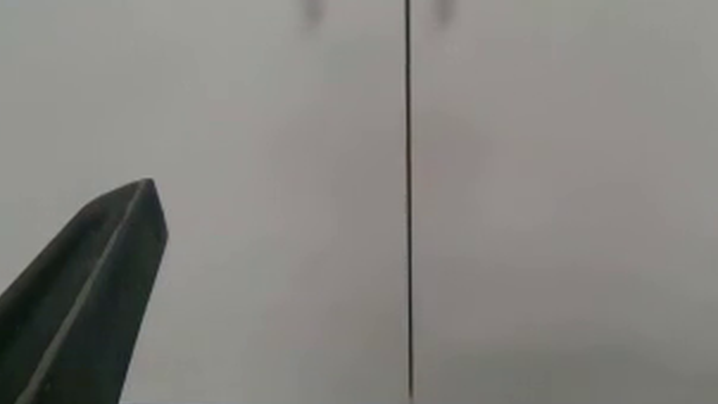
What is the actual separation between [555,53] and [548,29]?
0.02 m

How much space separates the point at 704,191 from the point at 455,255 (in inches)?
7.43

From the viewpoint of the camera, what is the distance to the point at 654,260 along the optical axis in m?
0.58

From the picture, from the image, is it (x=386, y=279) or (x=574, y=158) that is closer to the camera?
(x=574, y=158)

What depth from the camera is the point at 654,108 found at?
1.646 feet

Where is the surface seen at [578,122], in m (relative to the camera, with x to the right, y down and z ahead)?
(0.148, -0.053, 0.512)

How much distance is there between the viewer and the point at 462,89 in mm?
504

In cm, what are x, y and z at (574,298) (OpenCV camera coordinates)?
(17.4, 7.9, 61.1)

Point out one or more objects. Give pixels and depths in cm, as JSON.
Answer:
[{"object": "cupboard doors", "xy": [590, 108], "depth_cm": 50.5}]

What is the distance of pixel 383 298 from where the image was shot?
2.045ft

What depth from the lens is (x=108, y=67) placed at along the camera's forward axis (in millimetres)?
510

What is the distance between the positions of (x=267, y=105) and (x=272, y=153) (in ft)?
0.13

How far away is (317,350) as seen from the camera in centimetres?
66.7

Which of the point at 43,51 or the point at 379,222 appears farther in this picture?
the point at 379,222

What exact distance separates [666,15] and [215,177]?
12.64 inches

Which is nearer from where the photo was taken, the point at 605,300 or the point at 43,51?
the point at 43,51

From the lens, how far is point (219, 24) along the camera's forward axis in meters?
0.49

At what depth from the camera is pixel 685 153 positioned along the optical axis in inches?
20.52
